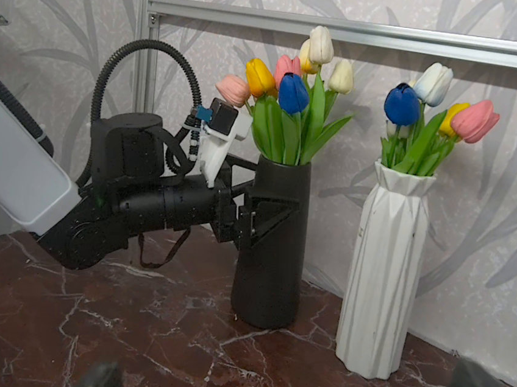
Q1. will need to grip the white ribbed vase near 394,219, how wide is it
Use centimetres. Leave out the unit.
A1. 7.6

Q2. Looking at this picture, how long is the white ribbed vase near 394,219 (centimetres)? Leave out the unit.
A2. 23.9

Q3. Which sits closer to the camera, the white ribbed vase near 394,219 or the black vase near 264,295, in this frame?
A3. white ribbed vase

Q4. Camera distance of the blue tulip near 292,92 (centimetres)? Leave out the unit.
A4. 48.2

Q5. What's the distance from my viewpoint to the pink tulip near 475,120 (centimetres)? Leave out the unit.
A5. 42.5

